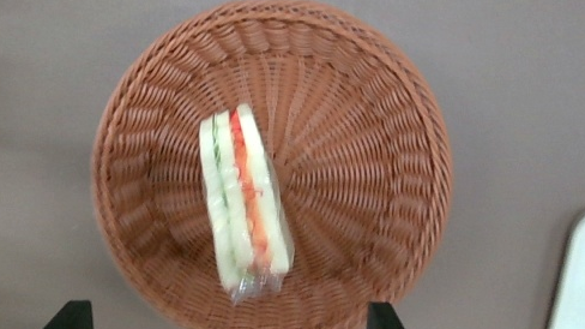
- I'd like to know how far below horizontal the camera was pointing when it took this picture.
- 80 degrees
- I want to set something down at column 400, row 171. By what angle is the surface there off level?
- 61 degrees
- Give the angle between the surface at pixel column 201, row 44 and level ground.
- 60 degrees
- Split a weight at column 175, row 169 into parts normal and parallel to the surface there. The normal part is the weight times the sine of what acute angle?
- 86 degrees
